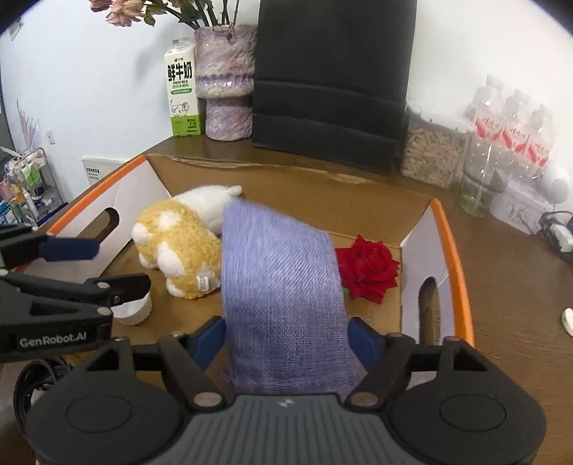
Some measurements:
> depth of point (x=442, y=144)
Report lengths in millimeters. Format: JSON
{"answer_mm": 334}
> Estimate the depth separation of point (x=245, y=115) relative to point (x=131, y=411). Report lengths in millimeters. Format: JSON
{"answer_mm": 419}
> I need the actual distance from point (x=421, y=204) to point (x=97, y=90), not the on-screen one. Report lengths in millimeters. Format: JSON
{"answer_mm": 1052}
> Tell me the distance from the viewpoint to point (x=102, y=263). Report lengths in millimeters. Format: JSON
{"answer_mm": 218}
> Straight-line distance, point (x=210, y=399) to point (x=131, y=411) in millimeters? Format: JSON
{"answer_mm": 20}
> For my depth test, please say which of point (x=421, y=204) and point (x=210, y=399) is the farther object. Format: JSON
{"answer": "point (x=421, y=204)"}
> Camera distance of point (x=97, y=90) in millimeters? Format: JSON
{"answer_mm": 624}
